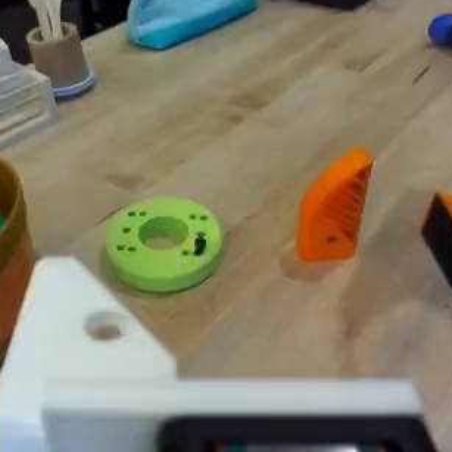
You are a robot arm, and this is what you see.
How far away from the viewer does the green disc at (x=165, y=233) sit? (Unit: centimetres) ~42.4 centimetres
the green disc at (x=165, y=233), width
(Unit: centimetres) ~8.6 centimetres
